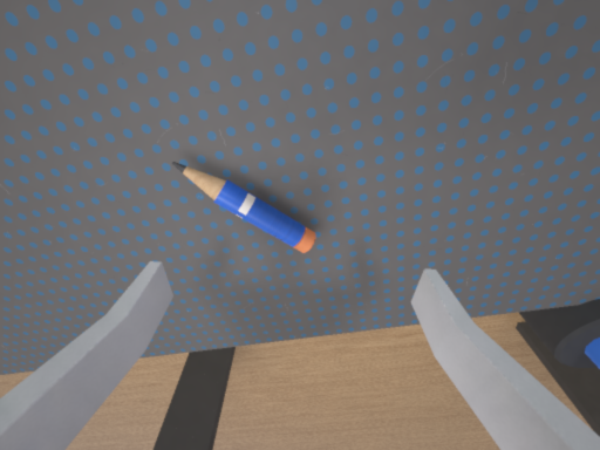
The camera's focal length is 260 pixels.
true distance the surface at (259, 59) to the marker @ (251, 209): 86mm
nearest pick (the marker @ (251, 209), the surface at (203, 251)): The marker @ (251, 209)
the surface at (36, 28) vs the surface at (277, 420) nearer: The surface at (36, 28)
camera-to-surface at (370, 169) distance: 175mm
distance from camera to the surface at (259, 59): 141mm
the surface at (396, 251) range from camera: 214mm
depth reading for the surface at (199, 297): 247mm
